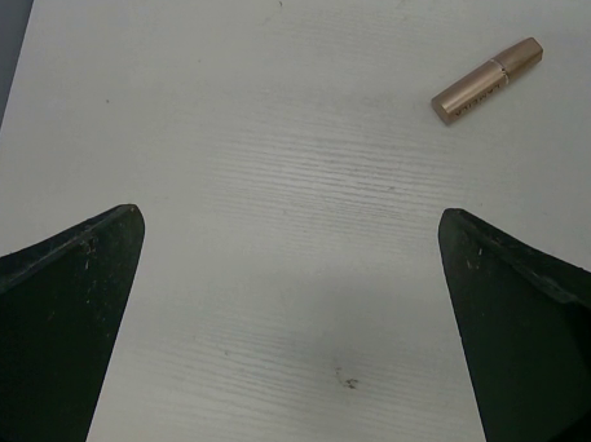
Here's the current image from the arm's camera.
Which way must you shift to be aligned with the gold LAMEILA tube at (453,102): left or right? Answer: right
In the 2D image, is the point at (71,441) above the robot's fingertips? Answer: no
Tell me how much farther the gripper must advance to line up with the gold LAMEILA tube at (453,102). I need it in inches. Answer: 6.3
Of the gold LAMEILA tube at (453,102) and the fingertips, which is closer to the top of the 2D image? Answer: the gold LAMEILA tube at (453,102)
